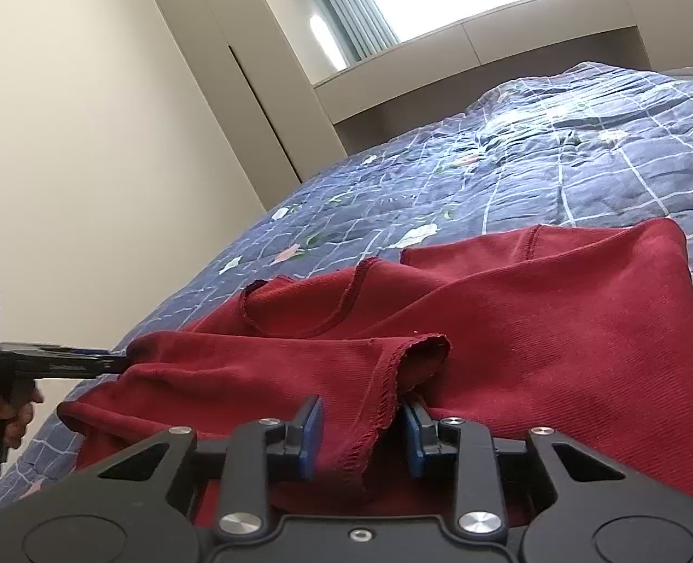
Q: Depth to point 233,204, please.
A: 186.7 centimeters
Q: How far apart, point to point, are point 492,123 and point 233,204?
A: 141.2 centimeters
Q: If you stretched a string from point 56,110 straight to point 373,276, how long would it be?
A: 158.0 centimeters
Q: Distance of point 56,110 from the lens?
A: 115.4 centimeters
